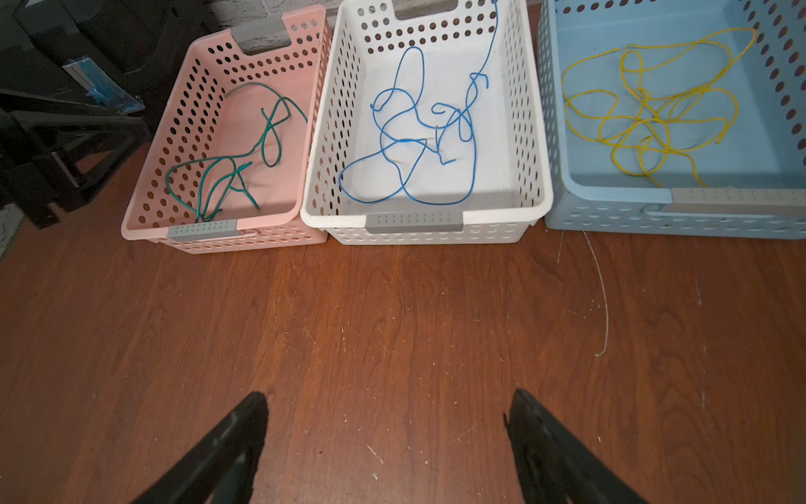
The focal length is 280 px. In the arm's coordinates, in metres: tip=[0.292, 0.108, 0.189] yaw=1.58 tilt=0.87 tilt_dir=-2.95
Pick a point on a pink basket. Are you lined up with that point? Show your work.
Pink basket: pixel (261, 242)
Going straight down, the gripper lands at: (430, 386)
Gap right in the picture ≈ -0.187 m
Gap up in the picture ≈ 0.139 m
Picture right, in the arm's axes = (cos(yaw), sin(yaw)) = (cos(1.58), sin(1.58)) = (-0.009, 1.000)
Picture up, in the arm's axes = (-sin(yaw), cos(yaw)) = (-1.000, -0.009)
Move = gap right × picture right + gap up × picture up = -0.187 × (-0.009, 1.000) + 0.139 × (-1.000, -0.009) = (-0.137, -0.188) m
New position = tip + move = (0.292, 0.108) + (-0.137, -0.188) = (0.155, -0.080) m
Length of the move = √((-0.137)² + (-0.188)²) = 0.233 m
Lined up (within 0.02 m)? 0.233 ≥ 0.02, so no
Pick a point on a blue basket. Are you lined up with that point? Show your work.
Blue basket: pixel (611, 223)
Going straight down, the gripper lands at: (430, 386)
Gap right in the picture ≈ 0.162 m
Gap up in the picture ≈ 0.123 m
Picture right, in the arm's axes = (cos(yaw), sin(yaw)) = (cos(1.58), sin(1.58)) = (-0.009, 1.000)
Picture up, in the arm's axes = (-sin(yaw), cos(yaw)) = (-1.000, -0.009)
Move = gap right × picture right + gap up × picture up = 0.162 × (-0.009, 1.000) + 0.123 × (-1.000, -0.009) = (-0.124, 0.161) m
New position = tip + move = (0.292, 0.108) + (-0.124, 0.161) = (0.168, 0.269) m
Length of the move = √((-0.124)² + 0.161²) = 0.203 m
Lined up (within 0.02 m)? 0.203 ≥ 0.02, so no
